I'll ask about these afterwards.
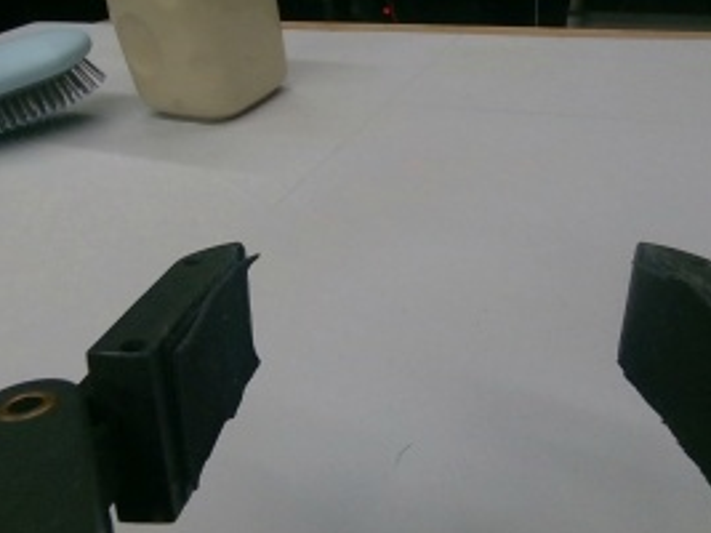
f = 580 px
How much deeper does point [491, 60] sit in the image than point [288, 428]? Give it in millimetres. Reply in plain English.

Point [491, 60] is more remote from the camera than point [288, 428] by 237 mm.

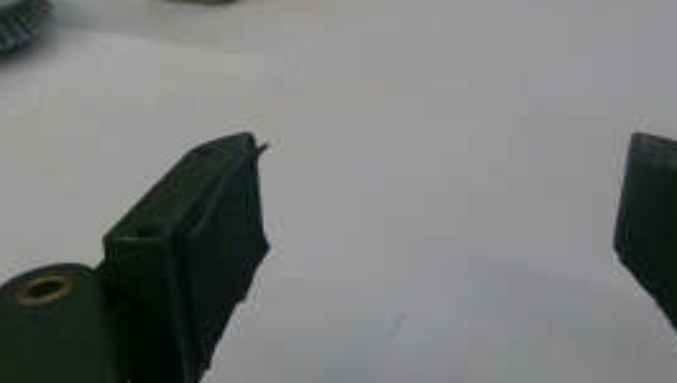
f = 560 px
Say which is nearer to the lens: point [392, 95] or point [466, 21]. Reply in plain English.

In the depth comparison of point [392, 95] and point [466, 21], the closer one is point [392, 95].

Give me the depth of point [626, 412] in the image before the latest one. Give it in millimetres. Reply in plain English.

From where the picture was taken, point [626, 412] in the image before the latest one is about 158 mm away.

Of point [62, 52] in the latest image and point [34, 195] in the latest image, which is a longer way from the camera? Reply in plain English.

From the camera's viewpoint, the farther of point [62, 52] in the latest image and point [34, 195] in the latest image is point [62, 52] in the latest image.

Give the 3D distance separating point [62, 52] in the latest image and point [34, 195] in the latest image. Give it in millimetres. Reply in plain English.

The segment joining point [62, 52] in the latest image and point [34, 195] in the latest image has a length of 139 mm.

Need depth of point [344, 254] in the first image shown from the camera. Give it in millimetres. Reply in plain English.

By my estimate, point [344, 254] in the first image shown is 235 mm from the camera.

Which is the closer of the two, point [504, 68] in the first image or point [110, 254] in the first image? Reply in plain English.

Of point [504, 68] in the first image and point [110, 254] in the first image, nearest the camera position is point [110, 254] in the first image.

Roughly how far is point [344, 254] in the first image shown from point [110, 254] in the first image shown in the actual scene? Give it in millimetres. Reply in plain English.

The direct distance between point [344, 254] in the first image shown and point [110, 254] in the first image shown works out to 104 mm.

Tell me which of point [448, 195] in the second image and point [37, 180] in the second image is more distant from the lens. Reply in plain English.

When point [448, 195] in the second image and point [37, 180] in the second image are compared by camera distance, the farther is point [37, 180] in the second image.

